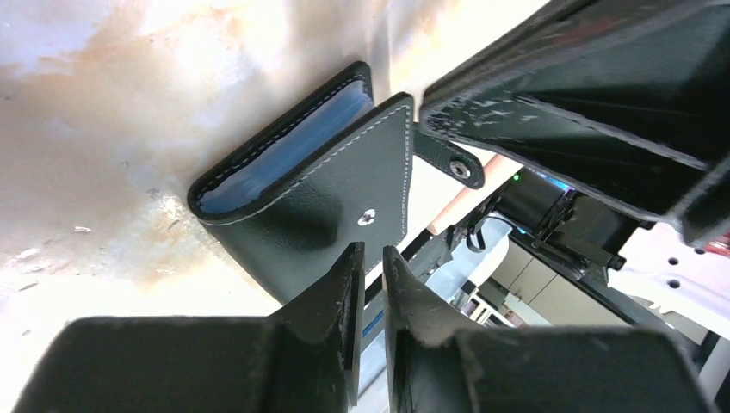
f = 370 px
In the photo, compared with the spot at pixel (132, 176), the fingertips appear lower.
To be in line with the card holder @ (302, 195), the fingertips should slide 21 millimetres left.
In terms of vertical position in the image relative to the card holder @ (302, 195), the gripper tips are further down.
